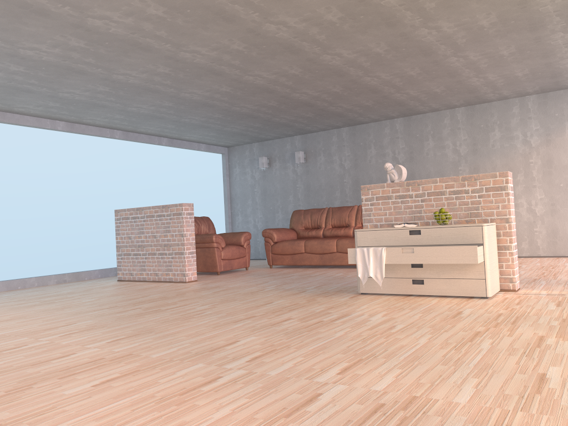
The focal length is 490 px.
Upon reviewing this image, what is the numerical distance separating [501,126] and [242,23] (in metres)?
5.11

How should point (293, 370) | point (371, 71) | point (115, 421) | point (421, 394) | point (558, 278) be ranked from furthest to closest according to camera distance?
point (371, 71) → point (558, 278) → point (293, 370) → point (421, 394) → point (115, 421)

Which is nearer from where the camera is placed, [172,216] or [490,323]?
[490,323]

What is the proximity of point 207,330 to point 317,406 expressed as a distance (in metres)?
1.63

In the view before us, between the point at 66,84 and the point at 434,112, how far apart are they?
570 centimetres

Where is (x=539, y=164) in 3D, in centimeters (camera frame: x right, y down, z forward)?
(386, -73, 744)

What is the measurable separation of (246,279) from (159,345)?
360 centimetres

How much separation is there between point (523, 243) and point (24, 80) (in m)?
7.17

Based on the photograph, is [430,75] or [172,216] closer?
[430,75]

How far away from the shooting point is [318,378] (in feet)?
7.13

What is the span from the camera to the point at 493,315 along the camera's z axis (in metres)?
3.32

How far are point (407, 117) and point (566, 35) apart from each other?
11.9ft

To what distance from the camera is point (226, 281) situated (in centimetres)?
642

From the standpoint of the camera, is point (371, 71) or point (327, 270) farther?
point (327, 270)

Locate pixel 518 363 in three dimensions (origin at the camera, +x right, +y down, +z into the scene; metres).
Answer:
(1.07, 0.68, 2.24)

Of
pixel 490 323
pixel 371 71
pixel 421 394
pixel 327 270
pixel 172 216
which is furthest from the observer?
pixel 327 270

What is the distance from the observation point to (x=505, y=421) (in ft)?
5.31

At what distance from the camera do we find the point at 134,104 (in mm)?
6771

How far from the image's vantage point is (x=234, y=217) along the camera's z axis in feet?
35.2

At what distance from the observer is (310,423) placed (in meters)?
1.68

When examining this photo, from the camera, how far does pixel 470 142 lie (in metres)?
7.99

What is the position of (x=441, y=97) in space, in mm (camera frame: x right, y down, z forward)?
(2360, -1721, 7355)

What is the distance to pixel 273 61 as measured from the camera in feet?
17.5
